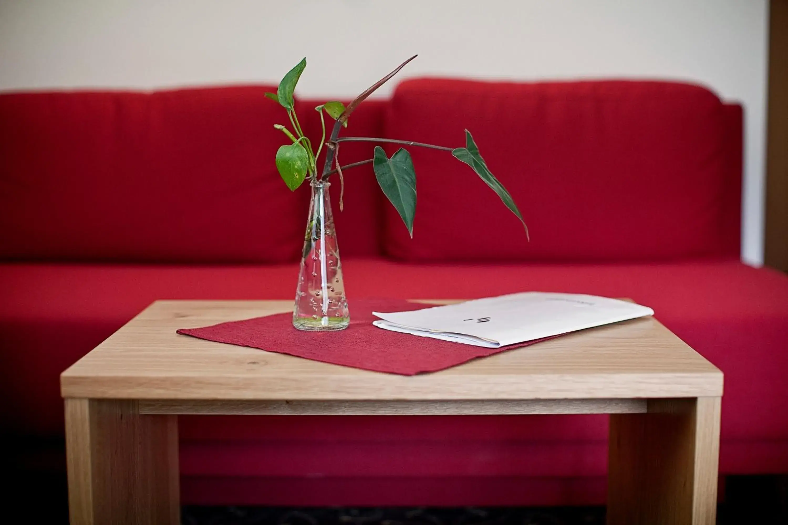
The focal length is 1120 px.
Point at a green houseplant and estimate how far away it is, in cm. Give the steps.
Position in the image: (320, 220)
Endpoints: (303, 329), (414, 55)
Apparent size = √((414 − 303)² + (329 − 55)²) = 296 px
Physical size ≈ 34.9 cm
Distance from the camera = focal length × physical size ÷ apparent size = 1120 × 34.9 ÷ 296 = 132.1 cm
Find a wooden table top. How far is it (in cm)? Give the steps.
Position in the image: (292, 376)
Endpoints: (70, 367), (718, 371)
Apparent size = √((718 − 70)² + (371 − 367)²) = 648 px
Physical size ≈ 68.8 cm
Distance from the camera = focal length × physical size ÷ apparent size = 1120 × 68.8 ÷ 648 = 118.9 cm
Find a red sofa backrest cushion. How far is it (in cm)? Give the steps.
Position in the image: (566, 171)
Endpoints: (387, 149), (727, 174)
Apparent size = √((727 − 387)² + (174 − 149)²) = 341 px
Physical size ≈ 61.9 cm
Distance from the camera = focal length × physical size ÷ apparent size = 1120 × 61.9 ÷ 341 = 203.3 cm
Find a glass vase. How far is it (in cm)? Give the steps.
Position in the image: (320, 270)
Endpoints: (318, 180), (320, 330)
Apparent size = √((320 − 318)² + (330 − 180)²) = 150 px
Physical size ≈ 17.9 cm
Distance from the camera = focal length × physical size ÷ apparent size = 1120 × 17.9 ÷ 150 = 133.7 cm
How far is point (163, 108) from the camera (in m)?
2.064
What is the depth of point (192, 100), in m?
2.069
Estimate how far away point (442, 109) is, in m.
2.038
